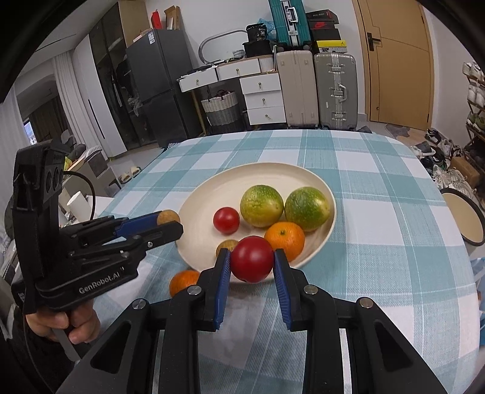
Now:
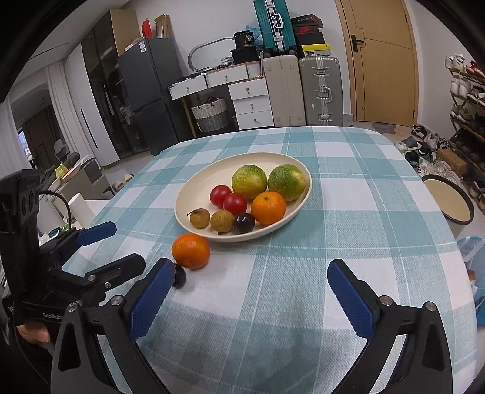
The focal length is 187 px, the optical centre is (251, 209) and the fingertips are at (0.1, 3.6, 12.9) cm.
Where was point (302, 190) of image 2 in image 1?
[325, 220]
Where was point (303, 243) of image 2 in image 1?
[321, 286]
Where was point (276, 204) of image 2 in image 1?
[295, 240]
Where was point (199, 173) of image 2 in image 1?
[204, 184]
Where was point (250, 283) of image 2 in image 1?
[258, 331]
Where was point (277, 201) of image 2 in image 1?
[296, 236]
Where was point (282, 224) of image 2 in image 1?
[301, 266]
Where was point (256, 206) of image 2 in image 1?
[269, 241]
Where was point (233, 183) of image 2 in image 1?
[242, 208]
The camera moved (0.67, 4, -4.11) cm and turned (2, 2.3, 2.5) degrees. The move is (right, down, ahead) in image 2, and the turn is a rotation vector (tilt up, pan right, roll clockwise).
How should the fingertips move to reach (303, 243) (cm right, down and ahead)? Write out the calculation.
Same point in image 1: (321, 286)
Lens distortion: too large to triangulate
Depth by eye ≈ 20.4 cm
Right of the camera ≈ 5.9 cm
Down from the camera ≈ 3.9 cm
Offset = (right, down, depth) - fingertips = (5.9, 3.9, 20.4) - (0.1, 3.6, 12.9) = (5.8, 0.3, 7.5) cm
Would closing now pinch that exact spot? no
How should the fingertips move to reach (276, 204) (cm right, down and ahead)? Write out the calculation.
Same point in image 1: (295, 240)
Lens distortion: small
Without the rotation = (295, 240) rotated by (-2, -2.3, -2.5) degrees = (289, 245)
Shift in y = 245 - 204 = 41 px
Pixels from centre = 245 - 209 = 36 px
Depth = (focal length · move down - pixels from centre · move ahead) / shift = (187 · 4 - 36 · (-4.11)) / 41 = (748 - (-147.96)) / 41 = 895.96 / 41 = 21.9 cm
Right of the camera = (x - centre x) · depth / focal length = (276 - 251) · 21.9 / 187 = 2.9 cm
Down from the camera = (y - centre y) · depth / focal length = (204 - 209) · 21.9 / 187 = -0.6 cm
Offset = (right, down, depth) - fingertips = (2.9, -0.6, 21.9) - (0.1, 3.6, 12.9) = (2.8, -4.2, 9.0) cm
Would closing now pinch that exact spot? no
